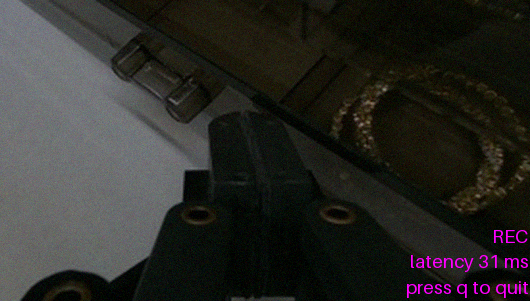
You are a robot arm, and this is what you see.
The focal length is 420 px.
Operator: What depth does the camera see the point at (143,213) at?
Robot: Roughly 0.123 m from the viewpoint.
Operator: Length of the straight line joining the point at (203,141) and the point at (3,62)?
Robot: Approximately 0.095 m.
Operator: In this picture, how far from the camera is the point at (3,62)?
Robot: The depth is 0.154 m.
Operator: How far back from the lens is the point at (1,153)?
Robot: Around 0.134 m.
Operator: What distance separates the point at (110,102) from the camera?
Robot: That's 0.142 m.
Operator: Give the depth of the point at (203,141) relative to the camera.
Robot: It's 0.130 m away.
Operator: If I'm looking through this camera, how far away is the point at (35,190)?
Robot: That's 0.127 m.
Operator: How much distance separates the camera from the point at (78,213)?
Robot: 0.123 m.
